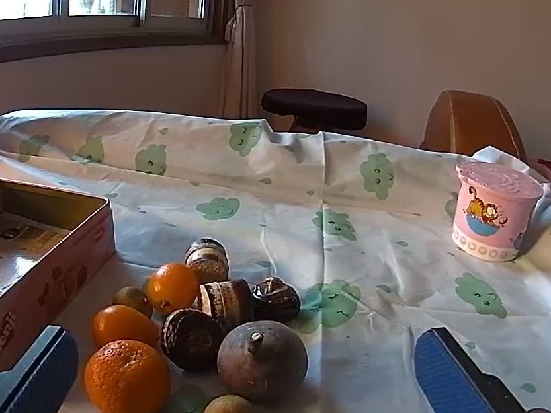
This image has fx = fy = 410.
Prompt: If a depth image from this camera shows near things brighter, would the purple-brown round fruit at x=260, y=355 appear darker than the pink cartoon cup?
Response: no

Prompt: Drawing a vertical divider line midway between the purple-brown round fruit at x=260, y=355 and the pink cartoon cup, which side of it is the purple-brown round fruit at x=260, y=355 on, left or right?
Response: left

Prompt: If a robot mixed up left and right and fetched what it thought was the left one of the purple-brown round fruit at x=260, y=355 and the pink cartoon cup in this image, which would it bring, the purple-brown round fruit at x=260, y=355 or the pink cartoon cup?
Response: the pink cartoon cup

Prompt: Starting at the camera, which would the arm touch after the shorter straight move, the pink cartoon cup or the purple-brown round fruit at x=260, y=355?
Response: the purple-brown round fruit

